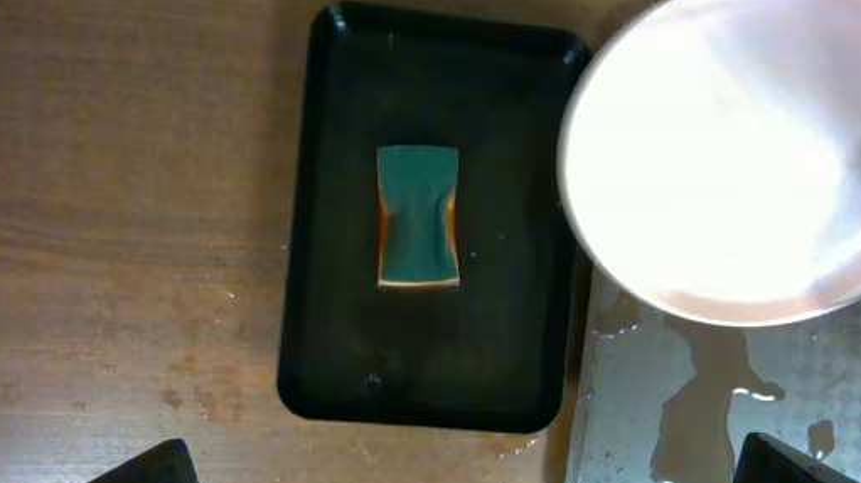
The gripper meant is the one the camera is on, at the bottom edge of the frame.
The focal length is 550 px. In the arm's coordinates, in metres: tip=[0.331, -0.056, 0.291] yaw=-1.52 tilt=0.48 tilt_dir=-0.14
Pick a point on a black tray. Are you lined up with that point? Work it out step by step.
Black tray: at (443, 357)
Where the gripper would land: (427, 323)
Offset right in the picture ≈ 0.012 m
Offset up in the picture ≈ -0.025 m
Picture right, in the arm's axes = (cos(yaw), sin(yaw)) = (cos(-1.52), sin(-1.52)) = (0.051, -0.999)
Picture up, in the arm's axes = (-sin(yaw), cos(yaw)) = (0.999, 0.051)
Move = offset right × picture right + offset up × picture up = 0.012 × (0.051, -0.999) + (-0.025) × (0.999, 0.051) = (-0.024, -0.013) m
New position = tip + move = (0.331, -0.056) + (-0.024, -0.013) = (0.307, -0.069) m
Distance to move = √((-0.024)² + (-0.013)²) = 0.027 m
Lined up (within 0.02 m)? 0.027 ≥ 0.02, so no
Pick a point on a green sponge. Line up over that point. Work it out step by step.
Green sponge: at (418, 169)
Where the gripper would land: (427, 323)
Offset right in the picture ≈ -0.009 m
Offset up in the picture ≈ 0.107 m
Picture right, in the arm's axes = (cos(yaw), sin(yaw)) = (cos(-1.52), sin(-1.52)) = (0.051, -0.999)
Picture up, in the arm's axes = (-sin(yaw), cos(yaw)) = (0.999, 0.051)
Move = offset right × picture right + offset up × picture up = -0.009 × (0.051, -0.999) + 0.107 × (0.999, 0.051) = (0.106, 0.014) m
New position = tip + move = (0.331, -0.056) + (0.106, 0.014) = (0.437, -0.042) m
Distance to move = √(0.106² + 0.014²) = 0.107 m
Lined up already (within 0.02 m)? 0.107 ≥ 0.02, so no
